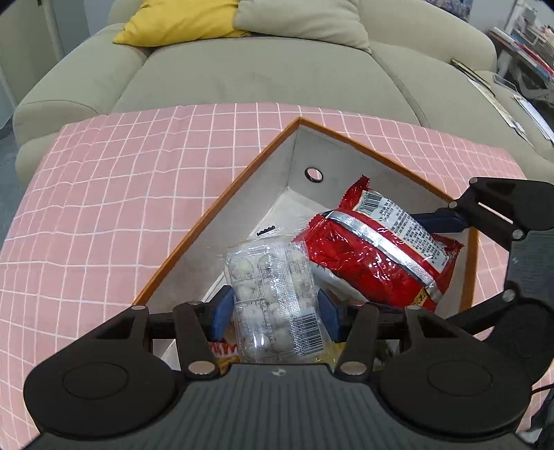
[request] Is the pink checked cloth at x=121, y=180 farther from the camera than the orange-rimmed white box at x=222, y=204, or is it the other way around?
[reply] The pink checked cloth
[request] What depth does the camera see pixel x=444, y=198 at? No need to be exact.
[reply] Approximately 21 centimetres
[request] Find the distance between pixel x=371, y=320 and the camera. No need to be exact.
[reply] Approximately 8 centimetres
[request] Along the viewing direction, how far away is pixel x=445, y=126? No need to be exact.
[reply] Approximately 49 centimetres
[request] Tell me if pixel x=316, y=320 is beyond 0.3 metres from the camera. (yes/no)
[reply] No
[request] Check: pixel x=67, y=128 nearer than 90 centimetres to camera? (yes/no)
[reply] Yes
